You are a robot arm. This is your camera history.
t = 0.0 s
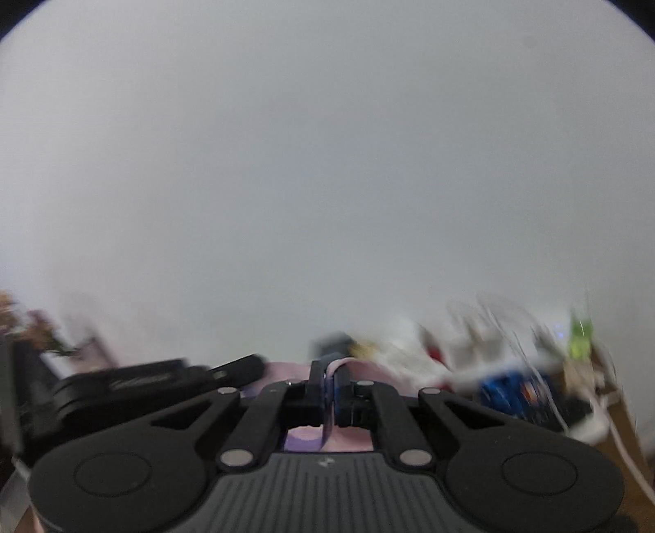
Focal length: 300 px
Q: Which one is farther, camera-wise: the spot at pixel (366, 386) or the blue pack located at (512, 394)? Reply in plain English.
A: I'd go with the blue pack located at (512, 394).
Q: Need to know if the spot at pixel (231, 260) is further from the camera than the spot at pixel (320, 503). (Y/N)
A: Y
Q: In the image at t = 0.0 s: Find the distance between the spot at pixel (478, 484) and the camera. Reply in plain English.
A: Roughly 4 centimeters from the viewpoint.
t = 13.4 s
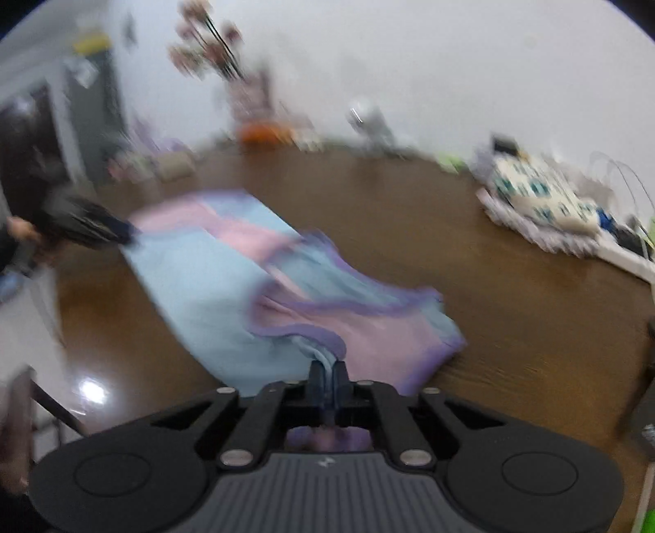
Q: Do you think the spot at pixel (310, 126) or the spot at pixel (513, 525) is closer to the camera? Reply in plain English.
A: The spot at pixel (513, 525) is closest.
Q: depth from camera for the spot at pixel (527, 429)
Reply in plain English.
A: Maybe 6 centimeters.
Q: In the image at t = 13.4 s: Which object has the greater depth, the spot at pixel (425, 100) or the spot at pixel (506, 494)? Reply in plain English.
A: The farther one is the spot at pixel (425, 100).
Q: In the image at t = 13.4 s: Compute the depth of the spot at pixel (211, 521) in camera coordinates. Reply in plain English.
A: I'd estimate 4 centimeters.
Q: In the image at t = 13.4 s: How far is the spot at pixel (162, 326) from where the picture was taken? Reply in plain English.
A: That's 26 centimeters.
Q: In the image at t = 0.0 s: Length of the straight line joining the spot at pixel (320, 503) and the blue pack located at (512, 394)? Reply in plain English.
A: About 34 centimeters, straight-line.
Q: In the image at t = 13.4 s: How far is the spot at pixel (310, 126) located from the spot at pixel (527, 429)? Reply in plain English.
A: About 85 centimeters apart.
